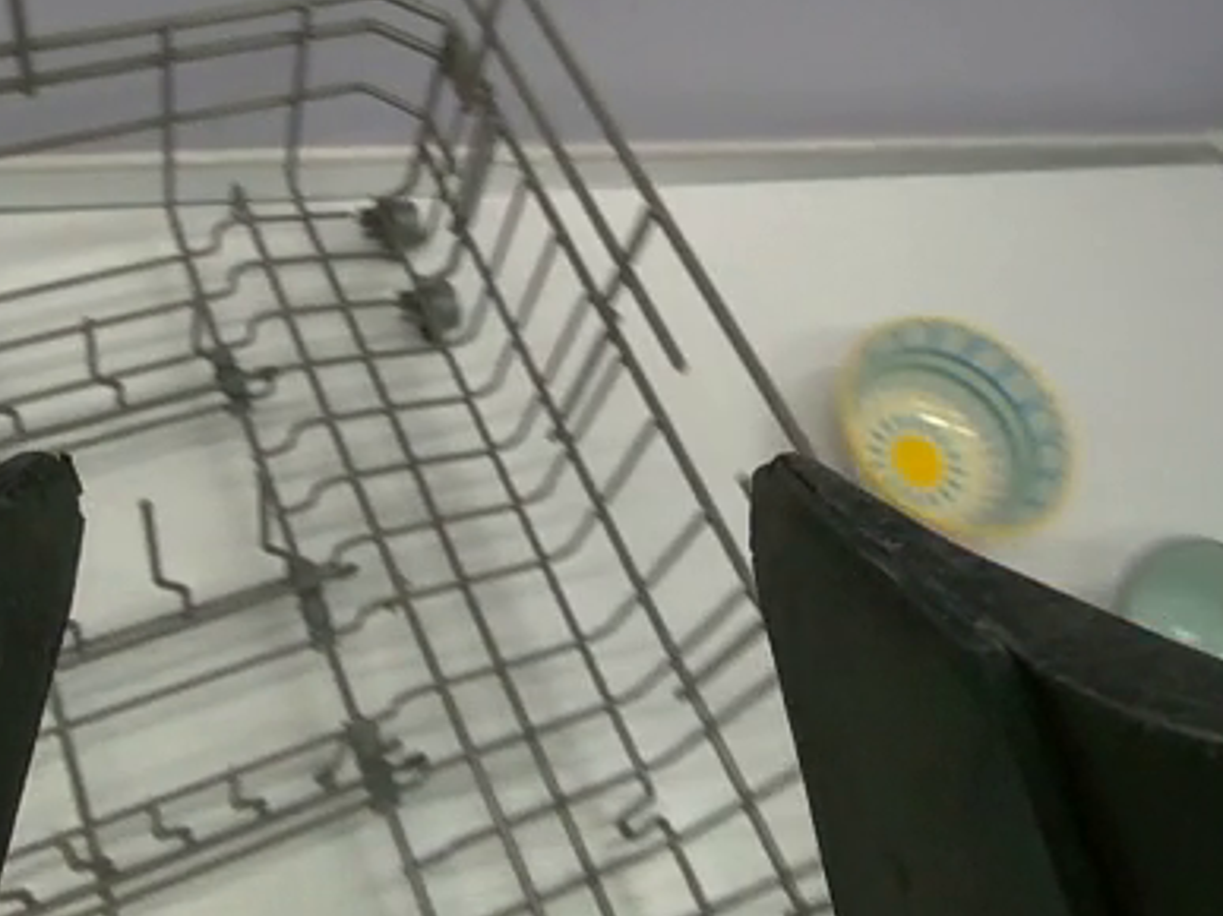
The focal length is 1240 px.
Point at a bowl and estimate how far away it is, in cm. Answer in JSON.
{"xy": [955, 427], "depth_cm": 65.2}
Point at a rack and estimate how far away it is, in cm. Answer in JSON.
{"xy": [415, 664], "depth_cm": 52.0}
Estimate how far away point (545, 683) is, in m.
0.532
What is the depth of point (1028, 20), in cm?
69.2
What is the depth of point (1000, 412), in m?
0.642
